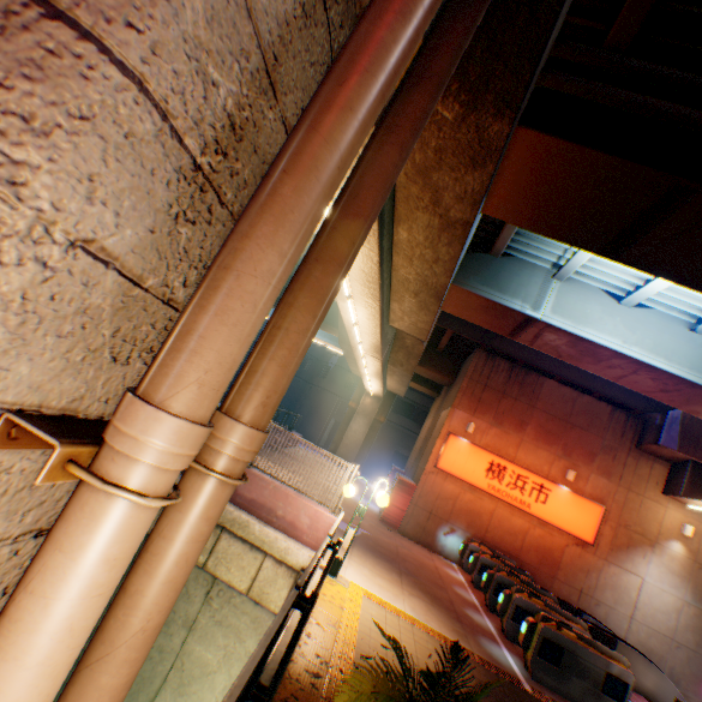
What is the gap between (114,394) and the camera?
121 centimetres

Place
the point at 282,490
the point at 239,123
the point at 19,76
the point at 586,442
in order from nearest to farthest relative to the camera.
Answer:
1. the point at 19,76
2. the point at 239,123
3. the point at 282,490
4. the point at 586,442

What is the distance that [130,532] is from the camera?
93 cm

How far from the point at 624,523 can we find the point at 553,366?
6807mm

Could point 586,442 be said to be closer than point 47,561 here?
No

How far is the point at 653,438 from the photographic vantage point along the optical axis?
50.9ft

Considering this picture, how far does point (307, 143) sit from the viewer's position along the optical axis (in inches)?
42.6

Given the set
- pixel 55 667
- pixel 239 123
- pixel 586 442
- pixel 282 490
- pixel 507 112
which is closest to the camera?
pixel 55 667

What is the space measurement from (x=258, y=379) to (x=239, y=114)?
0.90 meters

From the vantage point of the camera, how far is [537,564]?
51.0 ft

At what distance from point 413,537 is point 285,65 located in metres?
17.5

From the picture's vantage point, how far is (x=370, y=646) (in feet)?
20.4

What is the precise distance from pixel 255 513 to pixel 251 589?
1592mm

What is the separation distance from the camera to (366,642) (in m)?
6.26

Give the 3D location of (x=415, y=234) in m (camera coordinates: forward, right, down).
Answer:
(7.47, 1.26, -2.27)

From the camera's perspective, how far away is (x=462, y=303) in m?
11.4

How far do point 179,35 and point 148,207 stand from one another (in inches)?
16.0

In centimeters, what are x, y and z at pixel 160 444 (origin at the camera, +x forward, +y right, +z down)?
(92, -46, 22)

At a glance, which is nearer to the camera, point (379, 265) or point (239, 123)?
point (239, 123)

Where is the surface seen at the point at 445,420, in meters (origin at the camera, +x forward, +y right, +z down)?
(17.14, 4.22, 3.09)

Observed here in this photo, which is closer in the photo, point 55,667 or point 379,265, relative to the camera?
point 55,667

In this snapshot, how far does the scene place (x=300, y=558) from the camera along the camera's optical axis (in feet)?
28.3

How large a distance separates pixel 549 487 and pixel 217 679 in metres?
13.5
